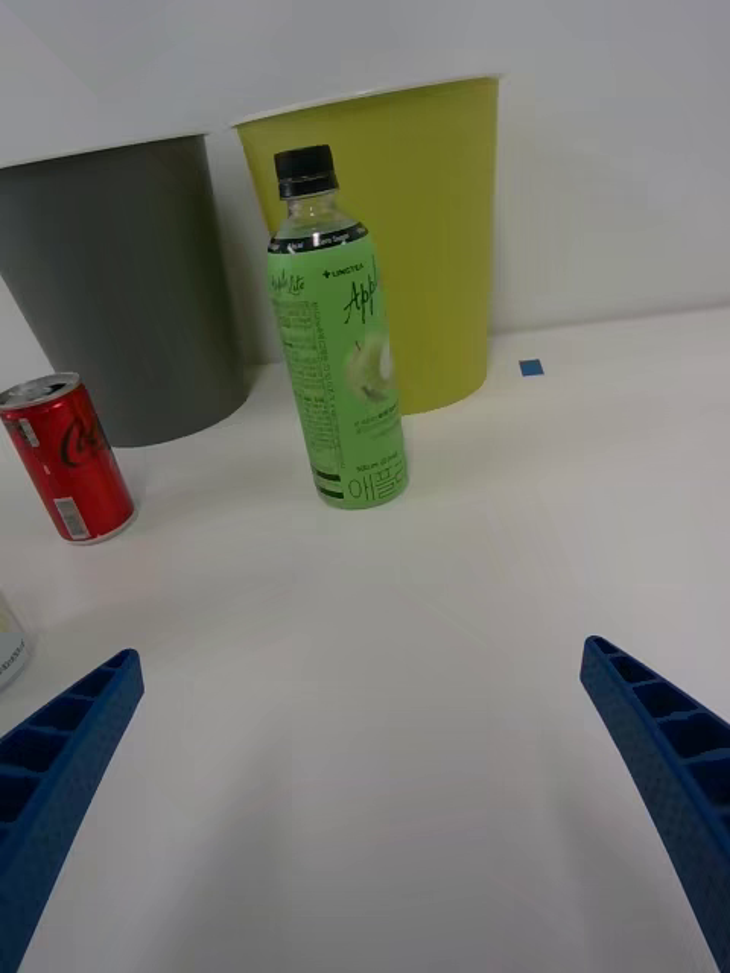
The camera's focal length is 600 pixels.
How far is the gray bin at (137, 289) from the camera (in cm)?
45.8
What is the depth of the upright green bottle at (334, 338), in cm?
33.9
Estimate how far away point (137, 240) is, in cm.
44.4
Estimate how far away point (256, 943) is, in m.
0.185
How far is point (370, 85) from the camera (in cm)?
52.2
